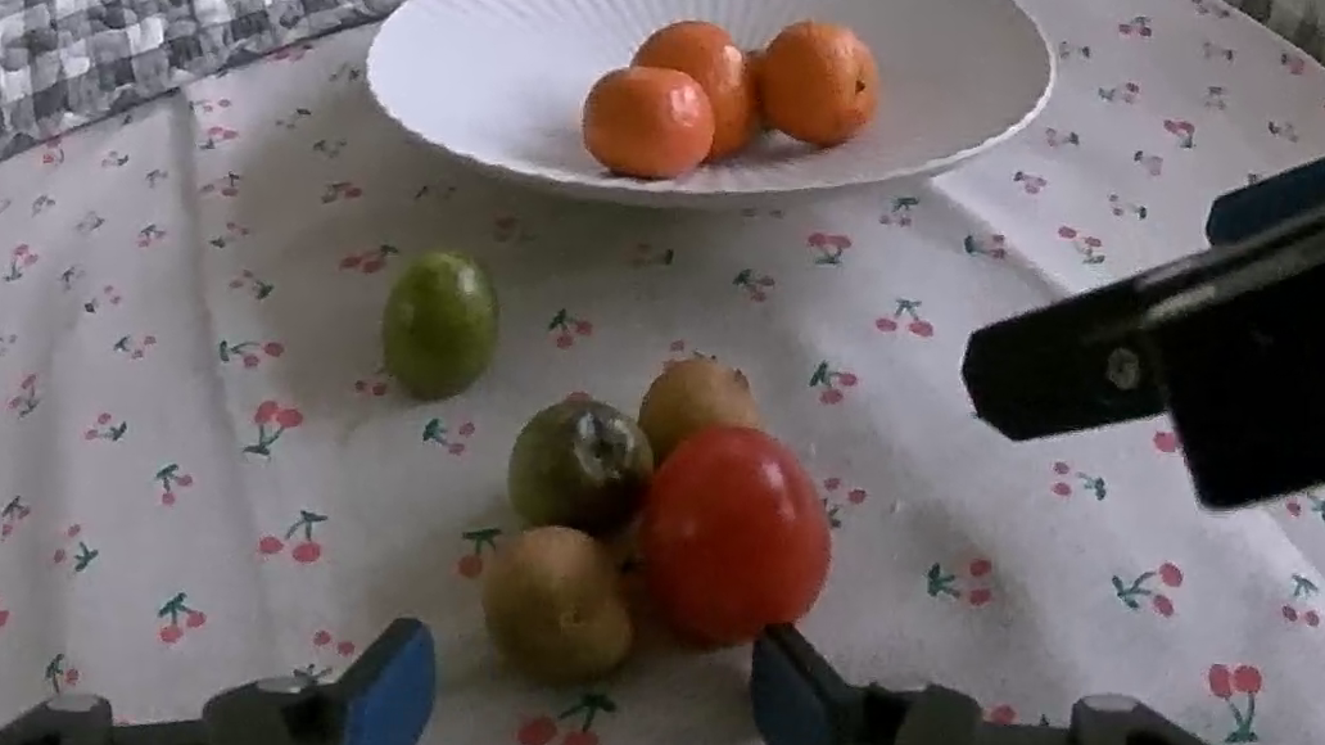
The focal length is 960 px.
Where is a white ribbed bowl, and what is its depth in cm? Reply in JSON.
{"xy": [479, 66], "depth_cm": 30.3}
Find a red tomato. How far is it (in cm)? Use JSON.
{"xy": [733, 536], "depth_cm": 15.8}
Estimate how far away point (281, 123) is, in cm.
33.8
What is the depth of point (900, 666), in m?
0.17
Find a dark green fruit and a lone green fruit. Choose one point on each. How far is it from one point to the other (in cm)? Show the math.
Dark green fruit: pixel (580, 459), depth ≈ 17.6 cm
Lone green fruit: pixel (438, 320), depth ≈ 21.7 cm
Gap in the image plane ≈ 4.5 cm
Depth gap = 21.7 - 17.6 = 4.1 cm
Straight-line distance = sqrt(gap in the image plane^2 + depth gap^2) = sqrt(4.5^2 + 4.1^2) = 6.1 cm
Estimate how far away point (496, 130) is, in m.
0.27
